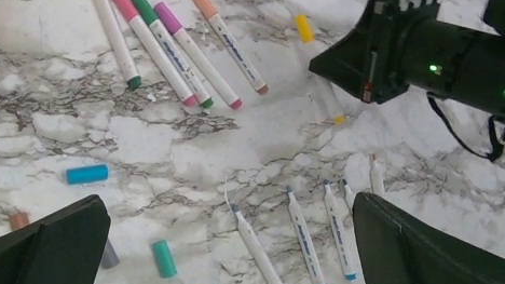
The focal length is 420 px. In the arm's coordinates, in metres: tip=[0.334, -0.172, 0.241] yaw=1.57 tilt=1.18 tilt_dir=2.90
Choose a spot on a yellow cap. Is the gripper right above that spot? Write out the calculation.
Yellow cap: pixel (302, 25)
Spot straight below the gripper: (97, 232)
Error right in the picture ≈ 0.210 m
Error up in the picture ≈ 0.239 m
Picture right, in the arm's axes = (cos(yaw), sin(yaw)) = (cos(1.57), sin(1.57)) = (0.001, 1.000)
Picture up, in the arm's axes = (-sin(yaw), cos(yaw)) = (-1.000, 0.001)
Move = error right × picture right + error up × picture up = 0.210 × (0.001, 1.000) + 0.239 × (-1.000, 0.001) = (-0.239, 0.210) m
New position = tip + move = (0.334, -0.172) + (-0.239, 0.210) = (0.095, 0.038) m
Length of the move = √((-0.239)² + 0.210²) = 0.318 m
Lined up (within 0.02 m)? 0.318 ≥ 0.02, so no
